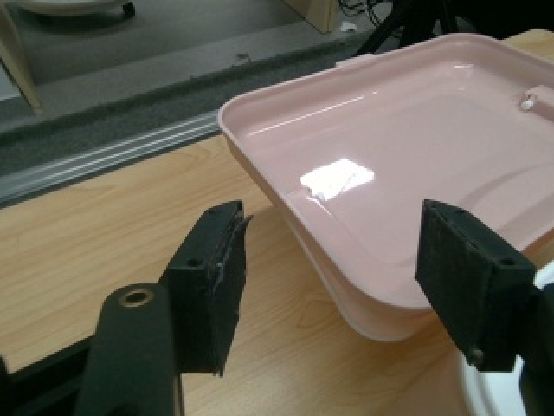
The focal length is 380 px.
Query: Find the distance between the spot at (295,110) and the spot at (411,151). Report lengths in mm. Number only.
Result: 76
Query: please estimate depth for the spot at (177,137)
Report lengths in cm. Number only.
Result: 118.3
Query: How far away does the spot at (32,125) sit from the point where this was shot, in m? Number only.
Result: 1.190
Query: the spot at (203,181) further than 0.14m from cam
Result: yes
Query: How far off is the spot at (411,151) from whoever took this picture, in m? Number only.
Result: 0.217
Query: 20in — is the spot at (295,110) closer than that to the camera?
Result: yes
